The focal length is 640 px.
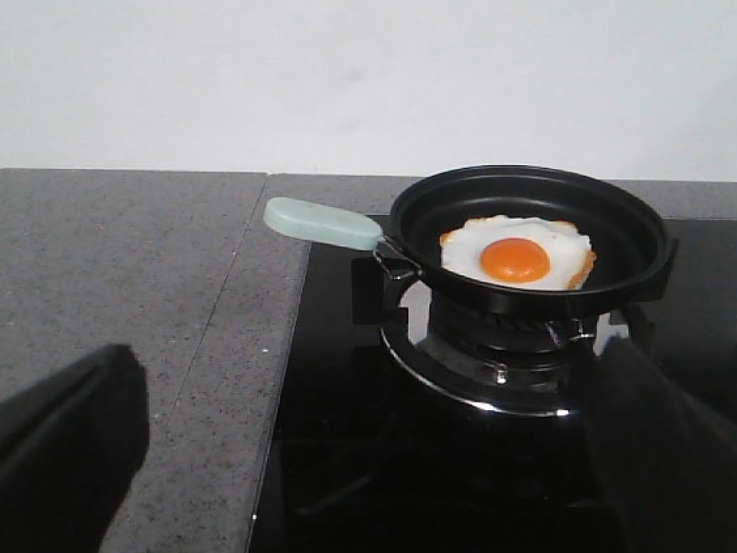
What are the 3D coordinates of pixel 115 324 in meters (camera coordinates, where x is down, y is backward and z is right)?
(0.033, -0.450, -0.173)

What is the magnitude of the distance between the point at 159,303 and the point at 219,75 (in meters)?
0.268

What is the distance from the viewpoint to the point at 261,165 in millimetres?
681

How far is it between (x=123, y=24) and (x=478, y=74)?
0.340 meters

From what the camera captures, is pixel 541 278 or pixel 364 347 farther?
pixel 364 347

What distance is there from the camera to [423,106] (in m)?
0.641

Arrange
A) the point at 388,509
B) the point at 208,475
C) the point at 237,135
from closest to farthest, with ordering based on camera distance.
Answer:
the point at 388,509, the point at 208,475, the point at 237,135

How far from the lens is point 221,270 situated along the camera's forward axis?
512 millimetres

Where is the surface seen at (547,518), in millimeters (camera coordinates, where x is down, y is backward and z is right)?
(115, -310, 86)

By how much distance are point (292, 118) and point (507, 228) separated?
1.064 feet

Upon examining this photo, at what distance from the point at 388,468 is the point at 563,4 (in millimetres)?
460

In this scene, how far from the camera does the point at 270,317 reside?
1.499 ft

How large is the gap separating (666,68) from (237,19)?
414 mm

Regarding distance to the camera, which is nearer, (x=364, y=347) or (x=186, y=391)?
(x=186, y=391)

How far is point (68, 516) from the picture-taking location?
8.1 cm

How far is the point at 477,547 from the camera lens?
29.7 centimetres

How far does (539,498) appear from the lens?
319 millimetres

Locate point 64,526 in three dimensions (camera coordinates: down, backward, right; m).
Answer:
(0.030, -0.080, -0.036)

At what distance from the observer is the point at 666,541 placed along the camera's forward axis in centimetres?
8.2

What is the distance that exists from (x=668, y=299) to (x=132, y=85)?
20.68 inches

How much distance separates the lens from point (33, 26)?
61.0 cm

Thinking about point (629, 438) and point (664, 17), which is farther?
point (664, 17)

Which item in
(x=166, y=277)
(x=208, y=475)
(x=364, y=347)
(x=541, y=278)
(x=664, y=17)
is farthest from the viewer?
(x=664, y=17)
